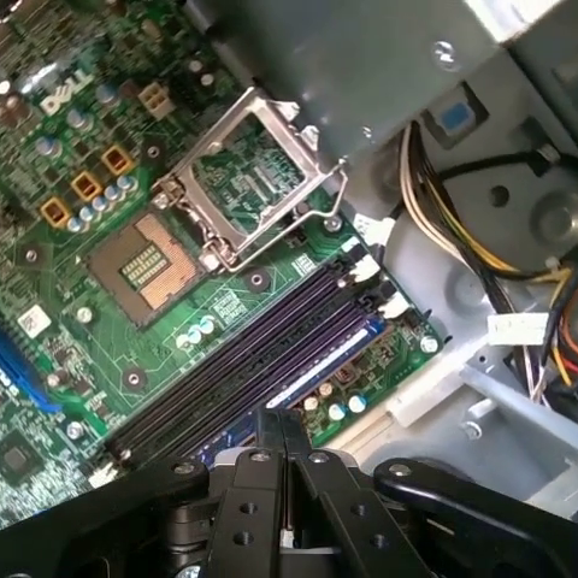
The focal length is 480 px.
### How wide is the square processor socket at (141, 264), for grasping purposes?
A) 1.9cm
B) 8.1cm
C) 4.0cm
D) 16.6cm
C) 4.0cm

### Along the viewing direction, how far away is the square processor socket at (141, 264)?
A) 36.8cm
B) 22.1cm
B) 22.1cm

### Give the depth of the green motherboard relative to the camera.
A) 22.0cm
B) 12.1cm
A) 22.0cm

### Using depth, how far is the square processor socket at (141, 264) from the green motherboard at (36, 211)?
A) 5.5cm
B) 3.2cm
A) 5.5cm

